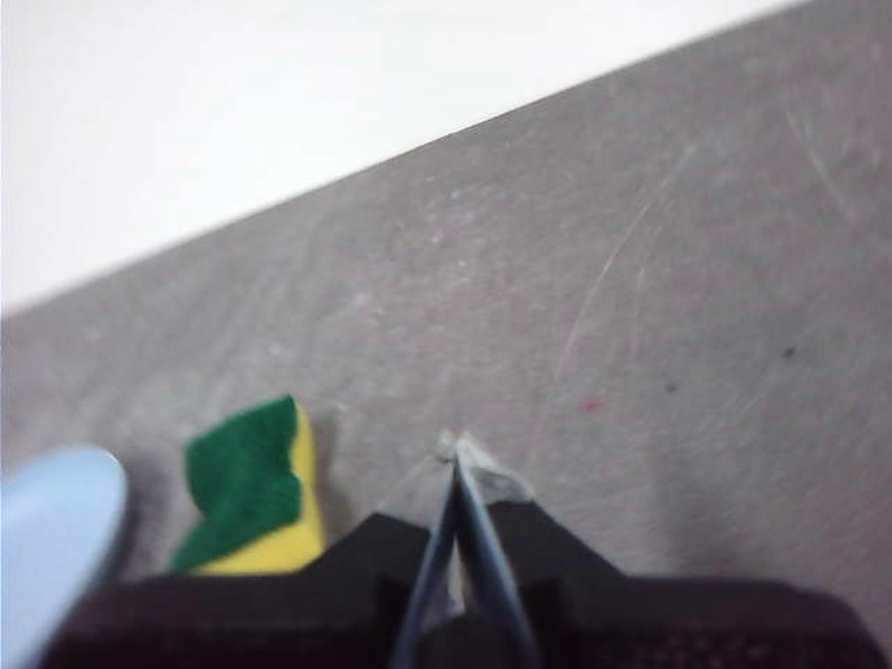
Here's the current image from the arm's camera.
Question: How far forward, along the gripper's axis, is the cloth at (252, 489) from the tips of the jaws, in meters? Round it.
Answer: 0.14 m

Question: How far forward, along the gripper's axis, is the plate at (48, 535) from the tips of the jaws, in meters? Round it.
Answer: 0.20 m

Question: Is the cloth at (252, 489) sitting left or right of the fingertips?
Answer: Left

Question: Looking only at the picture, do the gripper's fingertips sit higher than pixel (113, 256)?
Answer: No

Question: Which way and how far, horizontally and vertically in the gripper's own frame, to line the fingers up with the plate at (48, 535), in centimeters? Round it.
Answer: Left 25 cm, down 19 cm

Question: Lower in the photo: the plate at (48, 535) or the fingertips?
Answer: The plate at (48, 535)

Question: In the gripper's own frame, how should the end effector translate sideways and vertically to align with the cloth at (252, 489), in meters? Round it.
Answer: Left 0.10 m, down 0.11 m

